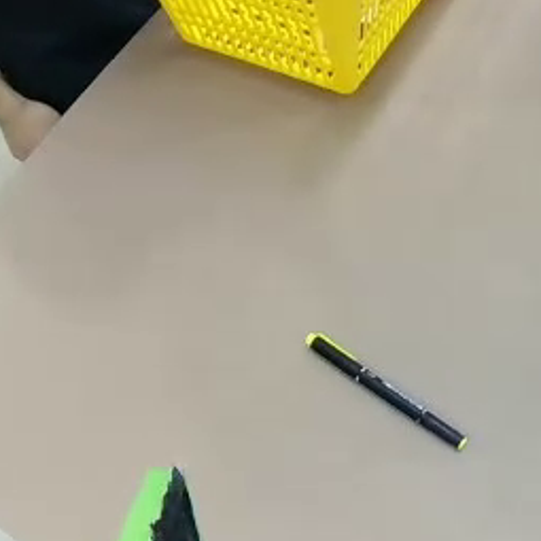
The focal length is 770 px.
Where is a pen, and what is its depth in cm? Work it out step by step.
Location: (389, 391)
Opposite edges: (308, 336), (464, 447)
Span in pixels = √((464 - 308)² + (447 - 336)²) = 191 px
Real span ≈ 13.3 cm
Distance = focal length · real span / span in pixels = 770 · 13.3 / 191 = 53.6 cm
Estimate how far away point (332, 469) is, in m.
0.497
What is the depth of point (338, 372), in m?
0.532
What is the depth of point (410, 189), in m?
0.610
